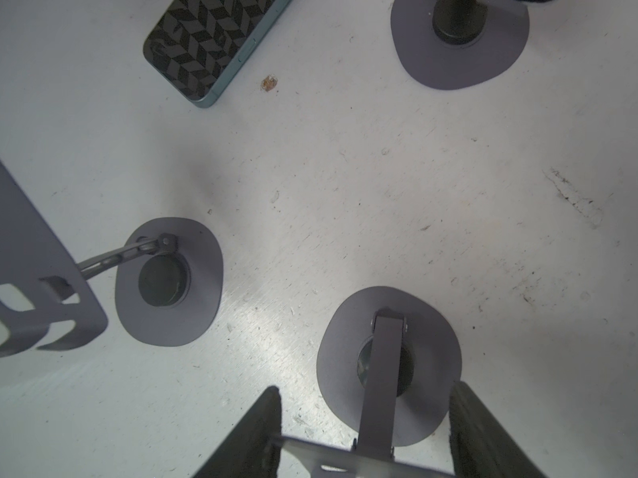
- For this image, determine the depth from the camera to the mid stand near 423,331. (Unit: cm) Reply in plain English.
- The mid stand near 423,331 sits about 14.8 cm away.
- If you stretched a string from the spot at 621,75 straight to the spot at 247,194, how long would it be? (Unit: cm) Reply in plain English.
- My estimate is 23.8 cm.
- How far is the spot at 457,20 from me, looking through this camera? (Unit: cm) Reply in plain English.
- About 16.1 cm from the camera.
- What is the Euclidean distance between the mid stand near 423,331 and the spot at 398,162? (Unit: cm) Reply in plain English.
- About 9.9 cm.
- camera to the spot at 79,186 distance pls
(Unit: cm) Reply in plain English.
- Maybe 23.7 cm.
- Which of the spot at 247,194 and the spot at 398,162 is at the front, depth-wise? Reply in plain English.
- Pretty sure it's the spot at 398,162.
